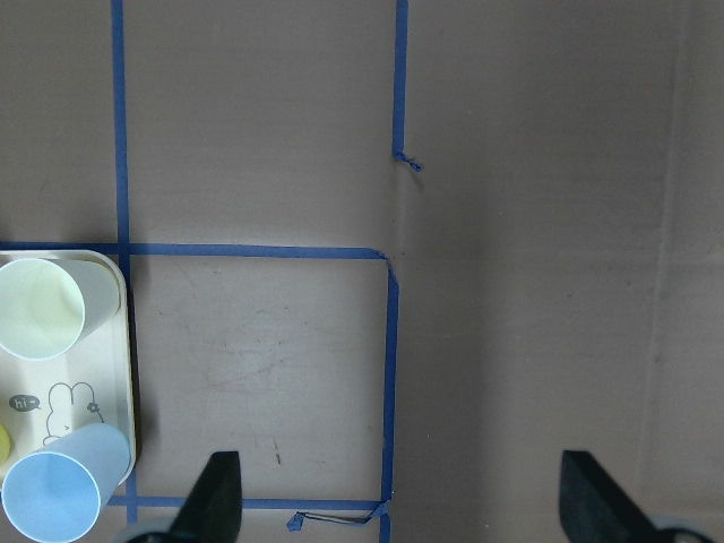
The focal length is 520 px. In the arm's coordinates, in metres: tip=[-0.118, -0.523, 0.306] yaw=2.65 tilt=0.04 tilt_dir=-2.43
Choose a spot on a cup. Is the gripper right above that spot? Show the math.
Cup: at (53, 300)
Where the gripper would land: (376, 311)
Offset right in the image ≈ -0.290 m
Offset up in the image ≈ 0.017 m
Image right, in the arm's axes = (cos(yaw), sin(yaw)) = (cos(2.65), sin(2.65)) = (-0.882, 0.472)
Image up, in the arm's axes = (-sin(yaw), cos(yaw)) = (-0.472, -0.882)
Move = offset right × image right + offset up × image up = -0.290 × (-0.882, 0.472) + 0.017 × (-0.472, -0.882) = (0.248, -0.152) m
Goal = tip + move = (-0.118, -0.523) + (0.248, -0.152) = (0.130, -0.675) m
Distance to move = √(0.248² + (-0.152)²) = 0.291 m
Lined up (within 0.02 m)? 0.291 ≥ 0.02, so no
